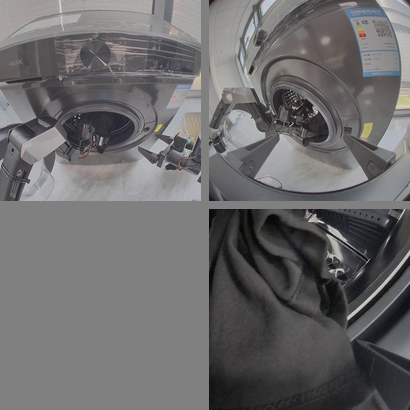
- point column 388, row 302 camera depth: 119mm
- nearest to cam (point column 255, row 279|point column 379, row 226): point column 255, row 279
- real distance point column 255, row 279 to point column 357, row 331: 84mm
